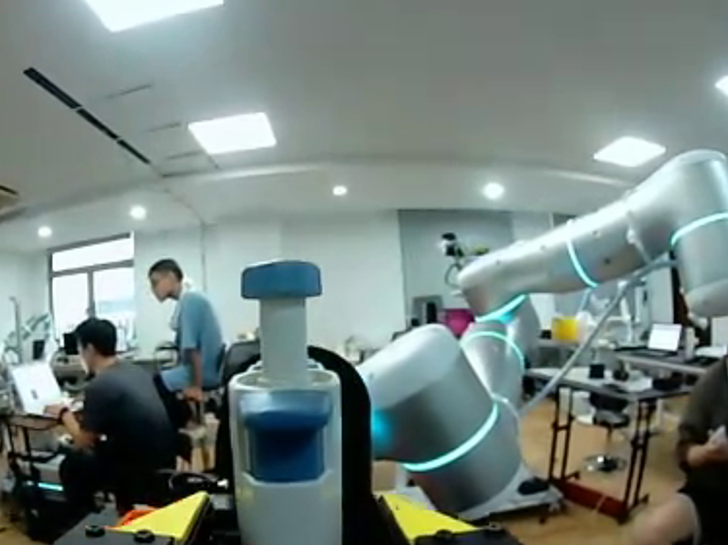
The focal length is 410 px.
**Question:** If I'm looking through this camera, how far away is the spot at x=346, y=260?
**Answer:** Approximately 18.0 ft.

**Question:** Depth-wise, which is further back, the spot at x=323, y=127 or the spot at x=226, y=291?
**Answer:** the spot at x=226, y=291

**Question:** Find the real distance, not the image one, between the spot at x=346, y=260 and the spot at x=474, y=24.
**Answer:** My estimate is 12.7 ft.

**Question:** need distance the spot at x=323, y=127 to the spot at x=488, y=224
**Answer:** It comes to 11.0 ft.

**Question:** What's the camera depth reading for the spot at x=474, y=24?
**Answer:** The camera is 6.4 ft from the spot at x=474, y=24.

**Question:** Order the spot at x=338, y=165 and the spot at x=371, y=270 by distance to the camera: which is closest?
**Answer:** Going with the spot at x=338, y=165.

**Question:** Let me know the depth of the spot at x=488, y=224.
**Answer:** About 19.0 ft.

